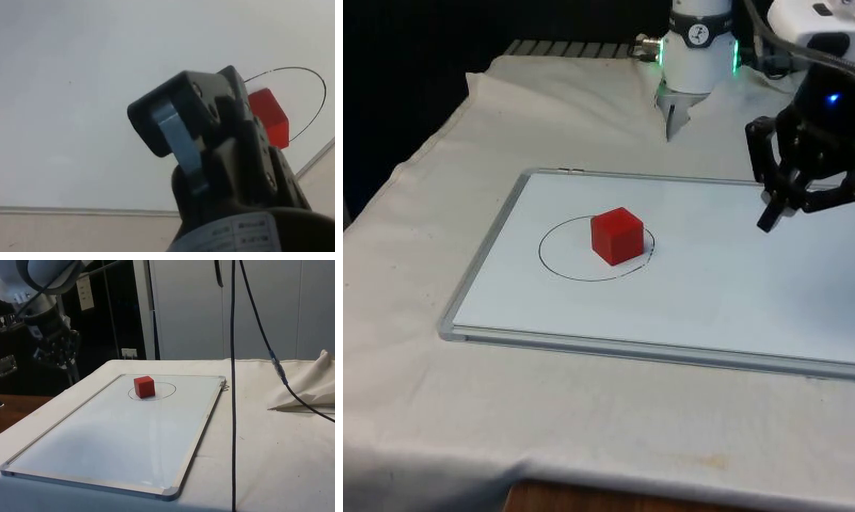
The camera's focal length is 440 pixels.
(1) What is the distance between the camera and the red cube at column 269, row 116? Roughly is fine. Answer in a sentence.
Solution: The red cube at column 269, row 116 is at a depth of 46 cm.
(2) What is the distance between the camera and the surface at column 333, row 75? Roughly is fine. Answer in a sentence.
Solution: The photo places the surface at column 333, row 75 at a depth of 50 cm.
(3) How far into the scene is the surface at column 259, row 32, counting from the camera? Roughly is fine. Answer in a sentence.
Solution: The surface at column 259, row 32 has a depth from the camera of 42 cm.
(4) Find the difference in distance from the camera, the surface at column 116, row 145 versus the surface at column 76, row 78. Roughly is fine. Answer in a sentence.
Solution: The additional distance from the camera to the surface at column 116, row 145, beyond the surface at column 76, row 78, is 9 cm.
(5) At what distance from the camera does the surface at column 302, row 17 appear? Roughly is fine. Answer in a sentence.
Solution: The camera is separated from the surface at column 302, row 17 by 42 cm.
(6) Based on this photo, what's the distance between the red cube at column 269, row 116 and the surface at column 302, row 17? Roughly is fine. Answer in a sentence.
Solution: The actual distance between the red cube at column 269, row 116 and the surface at column 302, row 17 is close to 10 cm.
